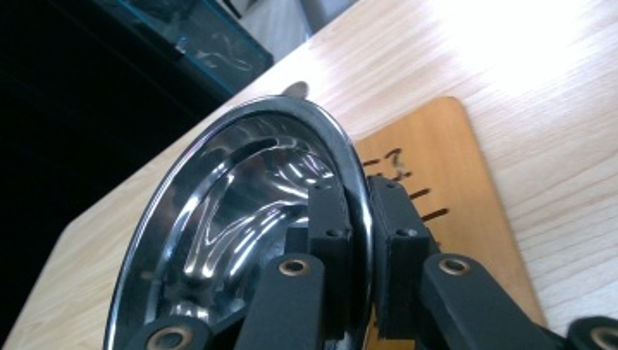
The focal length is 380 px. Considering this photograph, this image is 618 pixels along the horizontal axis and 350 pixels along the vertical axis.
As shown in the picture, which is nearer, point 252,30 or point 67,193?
point 67,193

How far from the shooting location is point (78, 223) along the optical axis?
24.67 inches

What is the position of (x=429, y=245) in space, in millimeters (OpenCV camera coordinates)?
(25, 15, 77)

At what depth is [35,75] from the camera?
121.1 cm

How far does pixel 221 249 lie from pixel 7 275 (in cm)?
126.8

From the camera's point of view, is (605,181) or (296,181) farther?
(296,181)

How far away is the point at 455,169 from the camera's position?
0.580 ft

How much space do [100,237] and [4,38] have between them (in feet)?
3.315

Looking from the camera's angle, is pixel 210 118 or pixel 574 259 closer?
pixel 574 259

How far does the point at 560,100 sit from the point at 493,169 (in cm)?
4.2

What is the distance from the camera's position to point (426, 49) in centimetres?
24.6

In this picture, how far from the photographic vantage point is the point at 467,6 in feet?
0.788

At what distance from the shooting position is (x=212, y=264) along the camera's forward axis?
192 millimetres

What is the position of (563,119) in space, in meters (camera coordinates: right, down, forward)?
(0.110, -0.024, 0.157)

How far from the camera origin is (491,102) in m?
0.188

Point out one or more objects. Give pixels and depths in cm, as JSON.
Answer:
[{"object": "thin brown board", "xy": [458, 212], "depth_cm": 16.4}]

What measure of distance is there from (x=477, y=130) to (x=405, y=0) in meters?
0.160

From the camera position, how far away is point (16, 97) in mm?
1215
